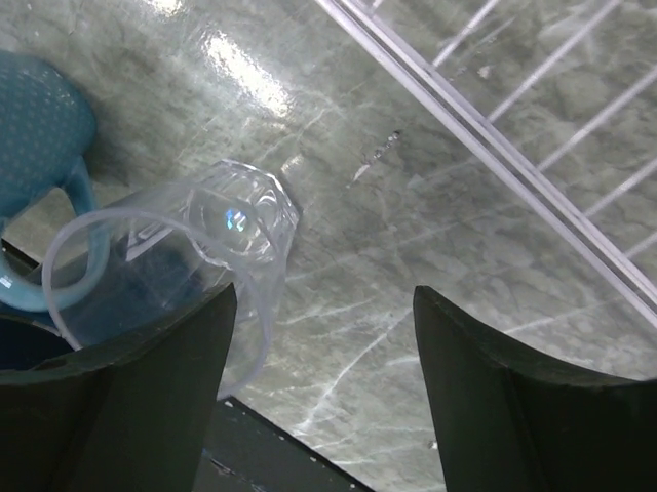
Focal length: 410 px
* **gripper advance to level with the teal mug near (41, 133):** 0.057 m
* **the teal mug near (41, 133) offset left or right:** 0.116 m left
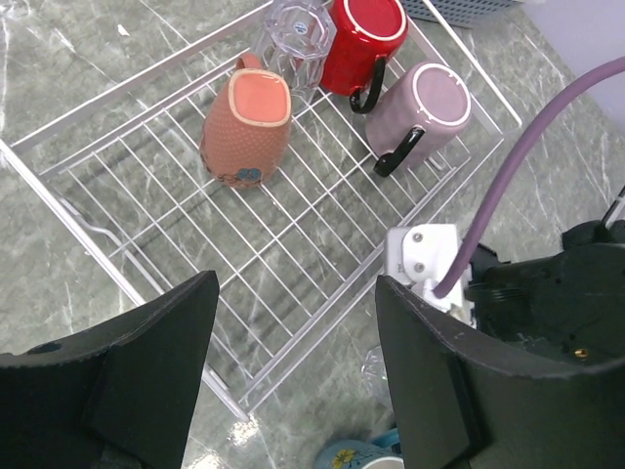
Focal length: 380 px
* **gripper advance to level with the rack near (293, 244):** 0.191 m
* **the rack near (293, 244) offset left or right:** 0.017 m left
